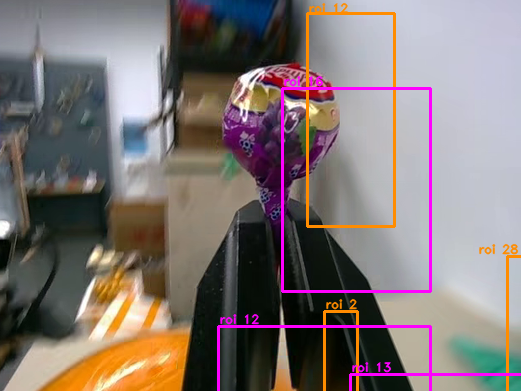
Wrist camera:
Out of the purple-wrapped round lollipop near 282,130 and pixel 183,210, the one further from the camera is pixel 183,210.
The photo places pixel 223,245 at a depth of 7.5 cm.
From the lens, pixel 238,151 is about 8.6 cm away.
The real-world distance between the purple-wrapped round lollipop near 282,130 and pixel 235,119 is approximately 1.4 cm.
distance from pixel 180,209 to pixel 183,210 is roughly 0.8 cm
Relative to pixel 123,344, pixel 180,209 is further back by 74.1 cm.
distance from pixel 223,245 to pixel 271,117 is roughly 3.3 cm
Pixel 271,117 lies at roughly 8.0 cm from the camera.
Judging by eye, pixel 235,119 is 8.5 cm from the camera.
